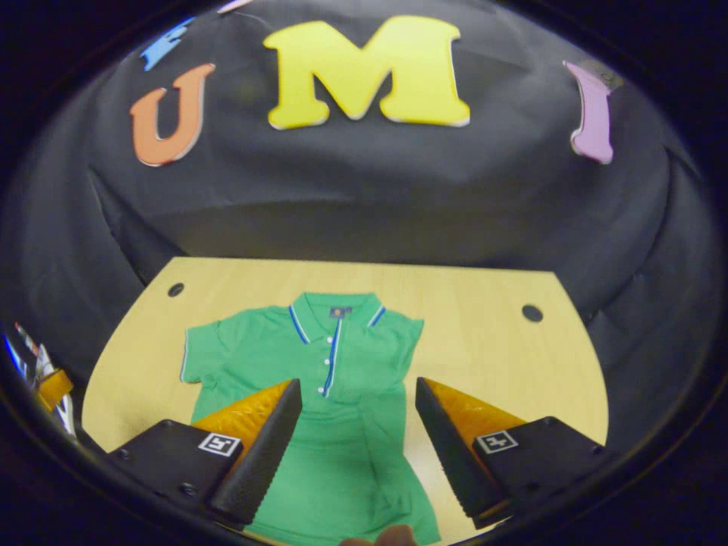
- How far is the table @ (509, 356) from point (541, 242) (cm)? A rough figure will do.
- Close to 31 cm.
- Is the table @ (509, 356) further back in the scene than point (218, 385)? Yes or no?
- yes
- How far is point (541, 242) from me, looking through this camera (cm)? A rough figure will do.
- Close to 45 cm.
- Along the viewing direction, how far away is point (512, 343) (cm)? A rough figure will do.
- About 36 cm from the camera.
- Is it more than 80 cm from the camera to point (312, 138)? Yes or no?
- no
